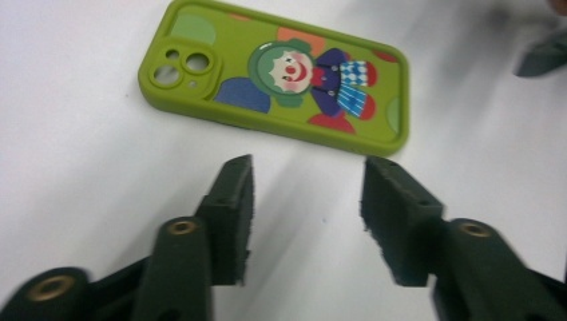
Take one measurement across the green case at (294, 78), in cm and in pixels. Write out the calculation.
Real size ≈ 15.0 cm
Endpoints: (149, 47), (408, 103)
Size in the image = sqrt((408 - 149)^2 + (103 - 47)^2) = 265 px
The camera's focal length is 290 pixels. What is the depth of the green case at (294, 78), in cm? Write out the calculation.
Distance = focal length * real size / size in the image = 290 * 15.0 / 265 = 16.4 cm
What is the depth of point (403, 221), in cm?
7.5
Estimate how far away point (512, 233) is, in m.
0.17
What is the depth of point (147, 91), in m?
0.15
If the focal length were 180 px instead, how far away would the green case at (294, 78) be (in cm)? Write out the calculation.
Distance = focal length * real size / size in the image = 180 * 15.0 / 265 = 10.2 cm
